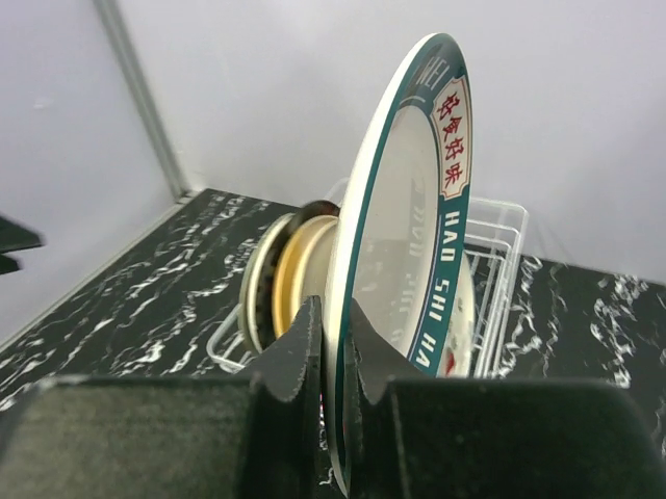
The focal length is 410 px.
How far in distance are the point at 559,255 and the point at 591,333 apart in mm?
154

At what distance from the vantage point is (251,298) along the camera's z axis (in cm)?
44.7

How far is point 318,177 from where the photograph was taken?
79.7 centimetres

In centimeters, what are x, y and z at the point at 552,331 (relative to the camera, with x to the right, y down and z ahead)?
(30.7, 11.0, 57.9)

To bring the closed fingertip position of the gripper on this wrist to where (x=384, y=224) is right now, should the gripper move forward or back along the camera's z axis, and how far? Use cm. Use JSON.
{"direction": "forward", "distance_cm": 4.4}

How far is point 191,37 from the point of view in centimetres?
71.4

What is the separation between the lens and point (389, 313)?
0.217 meters

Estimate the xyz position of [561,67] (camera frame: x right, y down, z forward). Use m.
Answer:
(0.280, -0.234, 0.503)

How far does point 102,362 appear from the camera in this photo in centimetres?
60.6

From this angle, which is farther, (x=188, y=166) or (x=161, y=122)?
(x=188, y=166)

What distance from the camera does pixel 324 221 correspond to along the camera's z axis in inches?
19.43

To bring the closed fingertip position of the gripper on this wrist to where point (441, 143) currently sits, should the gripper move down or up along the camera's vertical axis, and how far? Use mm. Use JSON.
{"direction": "up", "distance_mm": 80}

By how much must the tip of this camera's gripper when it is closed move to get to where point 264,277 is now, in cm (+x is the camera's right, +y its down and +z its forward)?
(-7.7, 0.6, 29.4)

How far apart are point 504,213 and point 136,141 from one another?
75.0 cm

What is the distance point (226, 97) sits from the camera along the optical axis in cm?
76.7

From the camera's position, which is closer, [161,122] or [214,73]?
[214,73]

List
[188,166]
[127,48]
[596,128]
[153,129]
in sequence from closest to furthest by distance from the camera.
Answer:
[596,128] < [127,48] < [153,129] < [188,166]

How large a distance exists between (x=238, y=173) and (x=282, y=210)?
0.131 metres

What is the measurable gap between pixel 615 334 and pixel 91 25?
99.6 centimetres

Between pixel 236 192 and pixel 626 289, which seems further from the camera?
pixel 236 192

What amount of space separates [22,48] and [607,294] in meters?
0.997

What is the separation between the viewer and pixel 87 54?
732 mm

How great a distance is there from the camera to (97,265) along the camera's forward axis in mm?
835

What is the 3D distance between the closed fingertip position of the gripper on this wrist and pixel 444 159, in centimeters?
12.8

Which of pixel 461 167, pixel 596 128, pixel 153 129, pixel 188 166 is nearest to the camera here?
pixel 461 167

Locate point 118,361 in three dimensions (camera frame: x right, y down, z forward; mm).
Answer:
(-328, 161, 606)

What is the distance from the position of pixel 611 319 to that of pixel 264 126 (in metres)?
0.659
